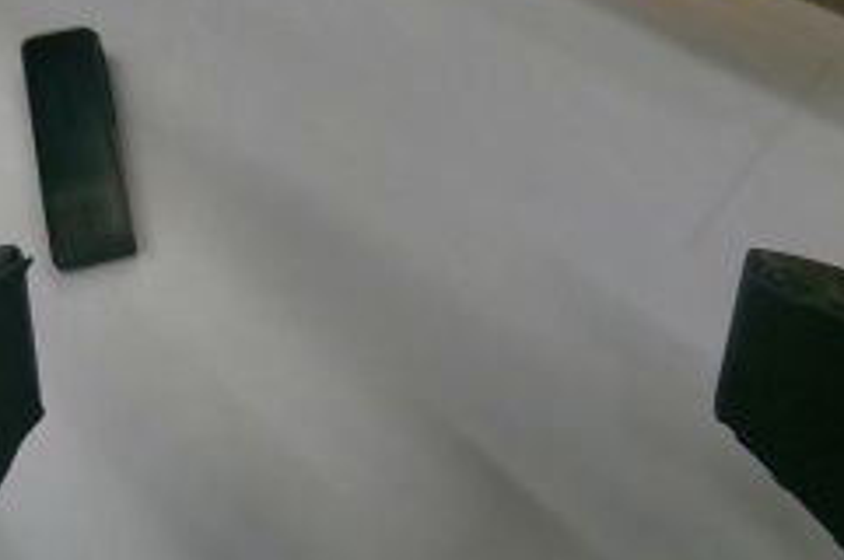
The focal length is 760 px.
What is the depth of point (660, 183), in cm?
15.8
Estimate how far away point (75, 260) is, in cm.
14.5
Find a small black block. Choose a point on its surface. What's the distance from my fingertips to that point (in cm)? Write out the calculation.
Where the fingertips would meet: at (373, 303), depth ~ 11.2 cm
Small black block: at (78, 145), depth ~ 15.6 cm
Ahead = object depth - fingertip depth = 15.6 - 11.2 = 4.4 cm
Right of the fingertips ~ -5.7 cm
Down from the fingertips ~ -3.0 cm
Distance = sqrt(ahead**2 + right**2 + down**2) = sqrt(4.4**2 + (-5.7)**2 + (-3.0)**2) = 7.8 cm
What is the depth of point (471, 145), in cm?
16.5
